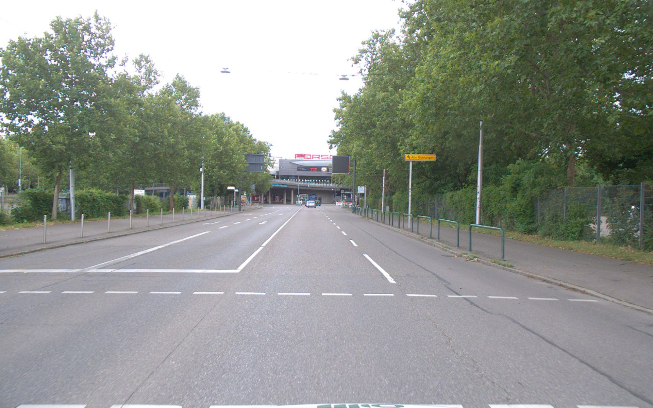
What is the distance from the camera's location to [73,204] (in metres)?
29.0

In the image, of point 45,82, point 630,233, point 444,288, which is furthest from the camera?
point 45,82

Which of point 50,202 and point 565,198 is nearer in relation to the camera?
point 565,198

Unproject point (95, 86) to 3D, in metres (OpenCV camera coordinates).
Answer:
(-12.12, -5.58, 28.09)

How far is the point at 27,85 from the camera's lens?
24.6 m

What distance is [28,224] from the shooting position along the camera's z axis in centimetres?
2363

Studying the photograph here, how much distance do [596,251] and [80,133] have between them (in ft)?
75.3

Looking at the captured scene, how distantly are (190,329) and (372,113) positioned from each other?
1575 inches

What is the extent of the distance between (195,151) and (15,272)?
39.5 meters

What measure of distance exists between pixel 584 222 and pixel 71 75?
2291 cm

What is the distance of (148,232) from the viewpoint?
26.5 m

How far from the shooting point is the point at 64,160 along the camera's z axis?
2776 cm

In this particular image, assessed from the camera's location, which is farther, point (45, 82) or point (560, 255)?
point (45, 82)

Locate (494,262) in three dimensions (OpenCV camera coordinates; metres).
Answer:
(4.34, 1.57, 14.65)

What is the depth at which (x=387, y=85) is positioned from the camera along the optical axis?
149 feet

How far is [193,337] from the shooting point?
20.4 feet

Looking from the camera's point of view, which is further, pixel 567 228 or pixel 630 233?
pixel 567 228

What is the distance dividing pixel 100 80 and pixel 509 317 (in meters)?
23.9

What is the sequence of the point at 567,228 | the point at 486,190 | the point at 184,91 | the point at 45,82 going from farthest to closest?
the point at 184,91 → the point at 486,190 → the point at 45,82 → the point at 567,228

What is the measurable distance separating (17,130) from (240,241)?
1248 cm

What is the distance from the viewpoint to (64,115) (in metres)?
27.1

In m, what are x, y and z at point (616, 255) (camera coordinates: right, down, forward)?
(8.14, 1.50, 15.70)

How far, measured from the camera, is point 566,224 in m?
21.2
